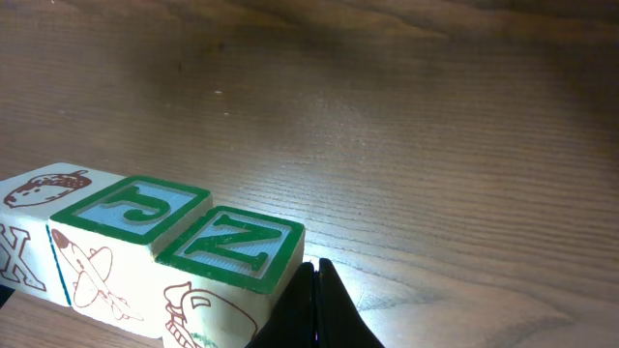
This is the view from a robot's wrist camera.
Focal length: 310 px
Distance (the surface at [29, 83], the surface at [111, 218]) (m): 0.266
distance camera to the surface at [150, 95] (m): 0.249
the surface at [340, 128]–the surface at [190, 329] distance (m): 0.168
the surface at [190, 329] depth estimate (m): 0.088
